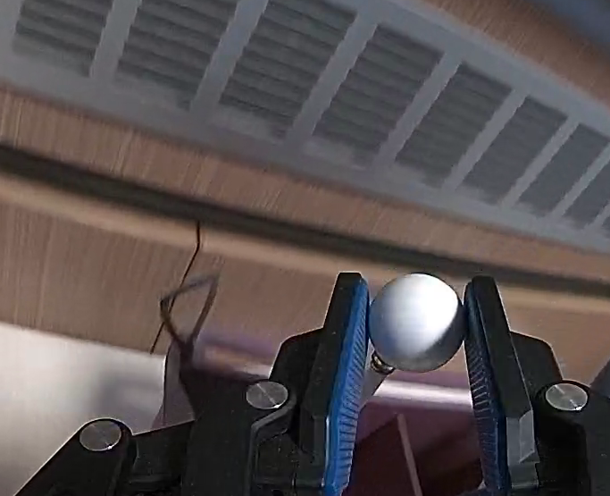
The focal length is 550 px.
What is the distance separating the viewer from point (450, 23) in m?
0.17

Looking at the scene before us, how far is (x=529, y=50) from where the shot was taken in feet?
0.61

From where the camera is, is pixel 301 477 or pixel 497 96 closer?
pixel 301 477

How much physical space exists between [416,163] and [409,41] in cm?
5.7

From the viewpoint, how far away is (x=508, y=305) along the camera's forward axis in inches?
12.87

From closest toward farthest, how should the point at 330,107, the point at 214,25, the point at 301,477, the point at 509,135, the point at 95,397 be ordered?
the point at 301,477, the point at 214,25, the point at 330,107, the point at 509,135, the point at 95,397

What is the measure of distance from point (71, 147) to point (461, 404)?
0.18m

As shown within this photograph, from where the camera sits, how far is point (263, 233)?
9.70 inches

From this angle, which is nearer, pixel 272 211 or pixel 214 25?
pixel 214 25

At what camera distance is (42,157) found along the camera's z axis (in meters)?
0.20

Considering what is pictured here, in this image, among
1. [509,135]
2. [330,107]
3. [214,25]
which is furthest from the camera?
[509,135]

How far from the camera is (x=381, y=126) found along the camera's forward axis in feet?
0.66

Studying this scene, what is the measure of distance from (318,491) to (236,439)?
0.042 feet

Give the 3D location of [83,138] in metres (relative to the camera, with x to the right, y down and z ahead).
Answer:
(-0.080, -0.035, 0.183)

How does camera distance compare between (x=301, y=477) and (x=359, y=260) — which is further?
(x=359, y=260)

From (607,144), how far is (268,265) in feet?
0.57

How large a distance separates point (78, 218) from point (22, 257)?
0.04 metres

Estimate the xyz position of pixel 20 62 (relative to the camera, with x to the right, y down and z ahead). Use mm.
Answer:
(-96, -54, 156)

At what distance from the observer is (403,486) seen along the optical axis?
0.20m

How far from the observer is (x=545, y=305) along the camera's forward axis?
34.0cm

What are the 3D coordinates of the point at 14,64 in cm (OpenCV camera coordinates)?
(-9.8, -5.4, 15.6)

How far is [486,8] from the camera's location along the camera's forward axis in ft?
0.56

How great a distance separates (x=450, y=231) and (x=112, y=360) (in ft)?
0.61
